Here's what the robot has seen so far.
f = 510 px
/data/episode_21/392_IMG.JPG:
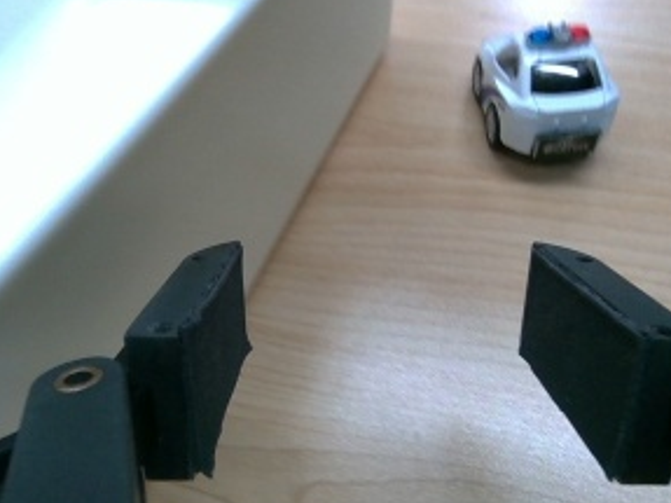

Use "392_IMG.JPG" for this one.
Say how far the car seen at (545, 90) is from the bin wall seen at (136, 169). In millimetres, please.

135

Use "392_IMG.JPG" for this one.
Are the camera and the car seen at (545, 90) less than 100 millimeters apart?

nope

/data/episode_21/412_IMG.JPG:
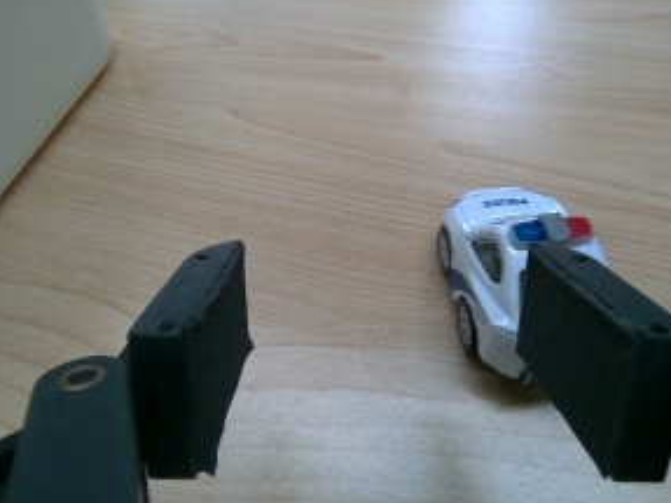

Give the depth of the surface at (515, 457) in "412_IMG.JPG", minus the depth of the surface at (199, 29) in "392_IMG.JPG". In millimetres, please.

-124

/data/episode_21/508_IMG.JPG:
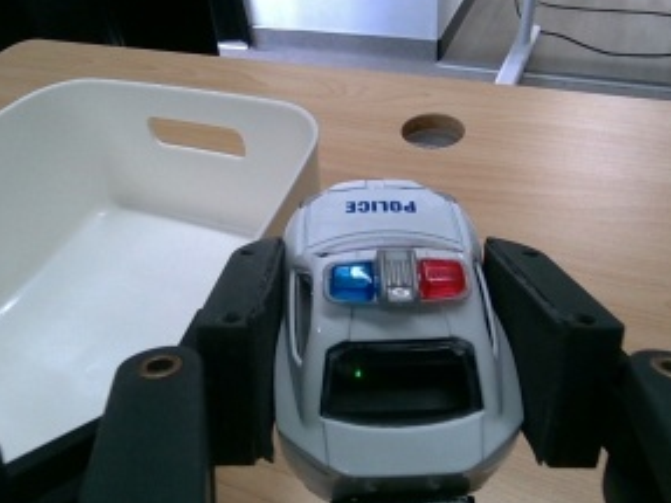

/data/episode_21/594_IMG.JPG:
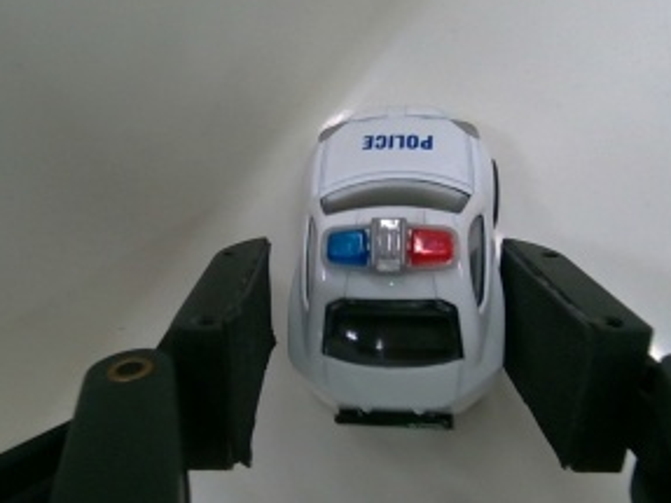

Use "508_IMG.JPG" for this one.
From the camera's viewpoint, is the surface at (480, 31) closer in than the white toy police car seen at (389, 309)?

nope

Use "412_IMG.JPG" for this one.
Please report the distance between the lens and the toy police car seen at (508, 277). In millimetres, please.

130

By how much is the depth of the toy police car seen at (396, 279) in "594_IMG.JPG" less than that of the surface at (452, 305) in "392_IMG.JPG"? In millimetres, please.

81

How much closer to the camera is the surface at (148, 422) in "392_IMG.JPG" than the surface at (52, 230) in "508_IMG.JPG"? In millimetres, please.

267

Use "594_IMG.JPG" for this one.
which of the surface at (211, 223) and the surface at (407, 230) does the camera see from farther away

surface at (211, 223)

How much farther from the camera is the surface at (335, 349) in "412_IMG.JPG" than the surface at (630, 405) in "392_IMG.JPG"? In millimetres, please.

85

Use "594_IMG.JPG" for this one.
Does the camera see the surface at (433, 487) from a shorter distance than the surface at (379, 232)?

nope

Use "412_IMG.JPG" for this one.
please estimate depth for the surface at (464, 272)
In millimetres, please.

146

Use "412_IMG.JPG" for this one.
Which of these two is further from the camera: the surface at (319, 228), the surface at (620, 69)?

surface at (620, 69)

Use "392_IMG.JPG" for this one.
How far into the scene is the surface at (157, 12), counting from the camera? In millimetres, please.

268

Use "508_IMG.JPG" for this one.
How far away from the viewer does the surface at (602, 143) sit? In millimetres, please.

365

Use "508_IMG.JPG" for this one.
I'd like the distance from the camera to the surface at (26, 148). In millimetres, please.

311

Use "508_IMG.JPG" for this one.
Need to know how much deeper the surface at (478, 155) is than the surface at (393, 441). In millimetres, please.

296

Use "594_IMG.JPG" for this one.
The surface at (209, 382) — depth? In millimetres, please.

72

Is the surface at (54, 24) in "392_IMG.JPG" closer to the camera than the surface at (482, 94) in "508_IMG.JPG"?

yep

